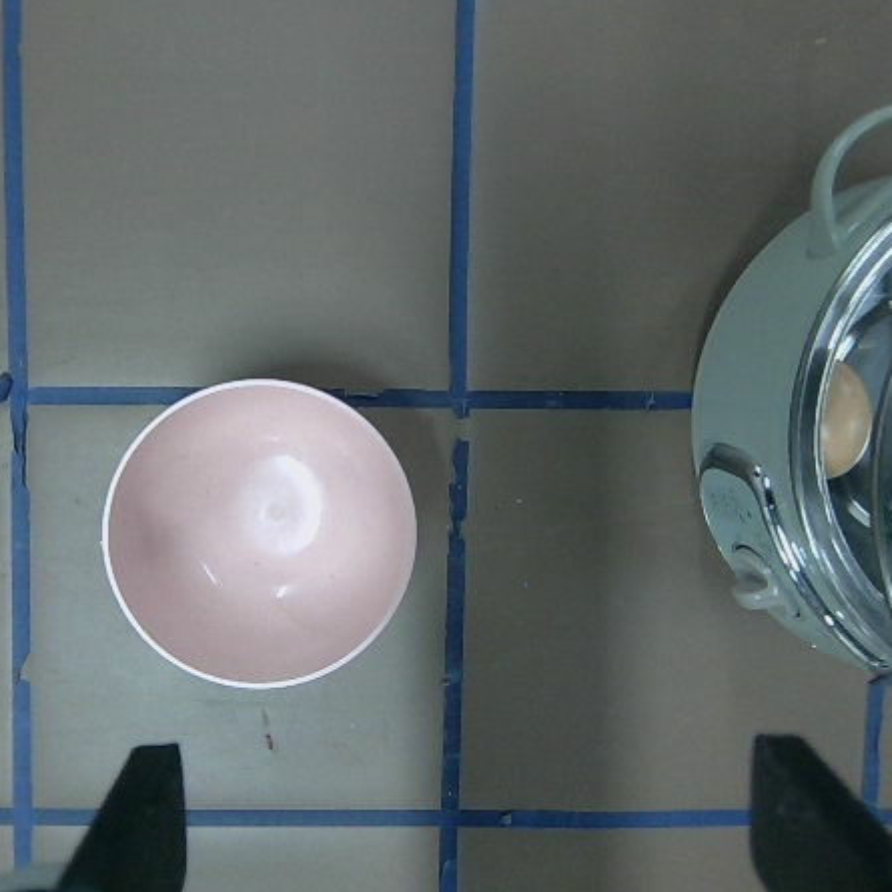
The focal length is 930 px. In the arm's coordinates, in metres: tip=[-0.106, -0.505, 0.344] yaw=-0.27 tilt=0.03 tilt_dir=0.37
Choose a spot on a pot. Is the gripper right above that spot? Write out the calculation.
Pot: pixel (856, 427)
Going straight down, the gripper lands at: (399, 495)
Gap right in the image ≈ 0.215 m
Gap up in the image ≈ 0.032 m
Image right, in the arm's axes = (cos(yaw), sin(yaw)) = (cos(-0.27), sin(-0.27)) = (0.964, -0.267)
Image up, in the arm's axes = (-sin(yaw), cos(yaw)) = (0.267, 0.964)
Move = gap right × image right + gap up × image up = 0.215 × (0.964, -0.267) + 0.032 × (0.267, 0.964) = (0.216, -0.027) m
Goal = tip + move = (-0.106, -0.505) + (0.216, -0.027) = (0.110, -0.532) m
Distance to move = √(0.216² + (-0.027)²) = 0.218 m
Lined up (within 0.02 m)? 0.218 ≥ 0.02, so no
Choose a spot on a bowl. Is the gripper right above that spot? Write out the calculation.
Bowl: pixel (259, 528)
Going straight down, the gripper lands at: (399, 495)
Gap right in the image ≈ -0.074 m
Gap up in the image ≈ -0.024 m
Image right, in the arm's axes = (cos(yaw), sin(yaw)) = (cos(-0.27), sin(-0.27)) = (0.964, -0.267)
Image up, in the arm's axes = (-sin(yaw), cos(yaw)) = (0.267, 0.964)
Move = gap right × image right + gap up × image up = -0.074 × (0.964, -0.267) + (-0.024) × (0.267, 0.964) = (-0.078, -0.003) m
Goal = tip + move = (-0.106, -0.505) + (-0.078, -0.003) = (-0.184, -0.508) m
Distance to move = √((-0.078)² + (-0.003)²) = 0.078 m
Lined up (within 0.02 m)? 0.078 ≥ 0.02, so no
